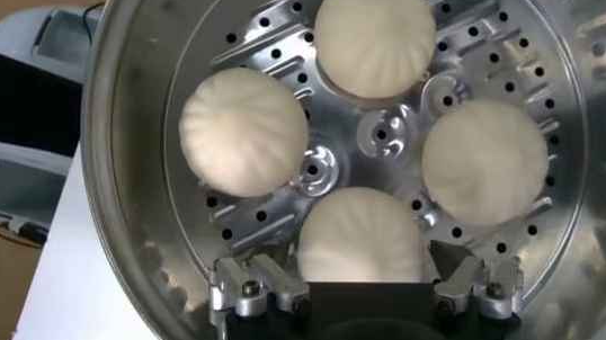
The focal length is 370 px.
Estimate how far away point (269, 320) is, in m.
0.141
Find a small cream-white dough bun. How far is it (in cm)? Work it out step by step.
Position in the image: (242, 124)
Endpoints: (181, 115), (304, 150)
Size in the image = sqrt((304 - 181)**2 + (150 - 115)**2) = 128 px
Actual size ~ 7.0 cm
Distance = focal length * actual size / size in the image = 370 * 7.0 / 128 = 20.2 cm
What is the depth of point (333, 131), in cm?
24.8
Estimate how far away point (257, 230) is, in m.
0.242
